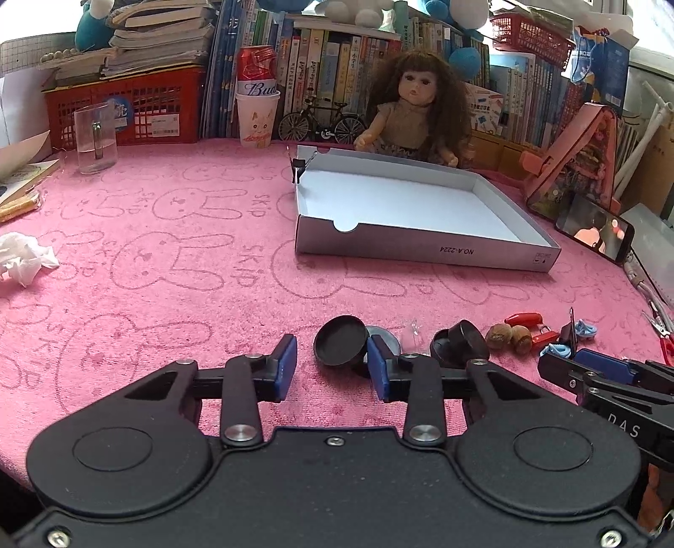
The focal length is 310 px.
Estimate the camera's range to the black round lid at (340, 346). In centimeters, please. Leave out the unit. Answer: 17.1
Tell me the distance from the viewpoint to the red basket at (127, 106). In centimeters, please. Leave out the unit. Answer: 44.7
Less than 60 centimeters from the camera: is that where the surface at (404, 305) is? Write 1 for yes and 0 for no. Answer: 1
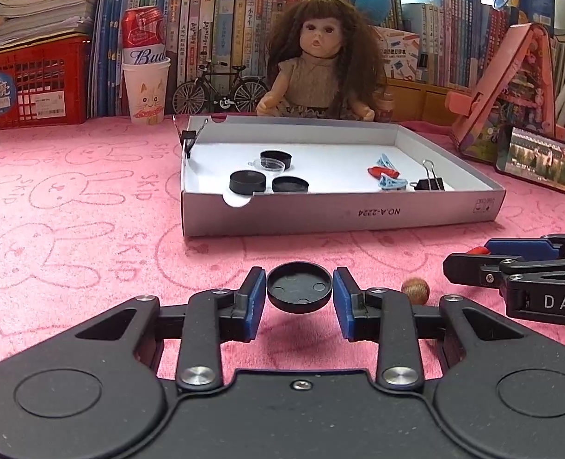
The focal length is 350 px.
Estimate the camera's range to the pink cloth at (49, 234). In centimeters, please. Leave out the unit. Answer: 21.8
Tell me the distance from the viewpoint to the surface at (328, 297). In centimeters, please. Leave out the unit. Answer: 16.2
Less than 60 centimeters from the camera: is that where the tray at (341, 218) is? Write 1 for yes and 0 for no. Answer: 1
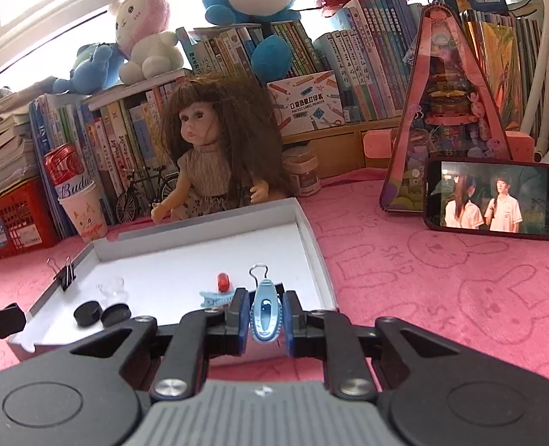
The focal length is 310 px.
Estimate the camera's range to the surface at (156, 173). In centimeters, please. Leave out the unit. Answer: 56.2
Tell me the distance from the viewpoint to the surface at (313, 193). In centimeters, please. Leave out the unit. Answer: 50.2
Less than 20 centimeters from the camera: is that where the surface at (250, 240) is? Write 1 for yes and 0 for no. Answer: 0
